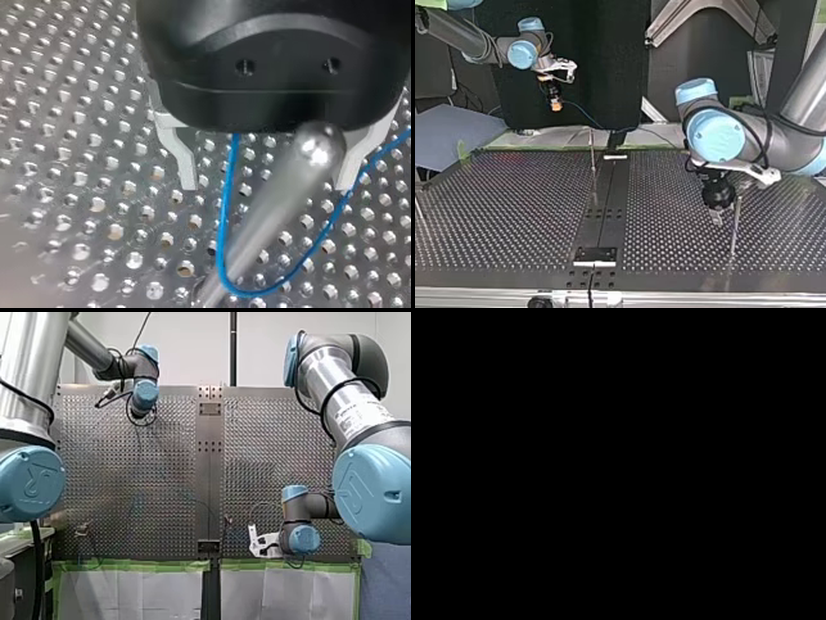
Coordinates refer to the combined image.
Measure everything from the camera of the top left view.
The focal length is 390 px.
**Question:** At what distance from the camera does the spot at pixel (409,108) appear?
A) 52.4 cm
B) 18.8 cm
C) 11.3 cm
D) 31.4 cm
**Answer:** D

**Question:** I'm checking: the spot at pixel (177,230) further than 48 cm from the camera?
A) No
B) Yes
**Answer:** A

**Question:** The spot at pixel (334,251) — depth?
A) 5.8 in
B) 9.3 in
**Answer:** B

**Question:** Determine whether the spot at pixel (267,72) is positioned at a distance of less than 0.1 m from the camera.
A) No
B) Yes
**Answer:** B

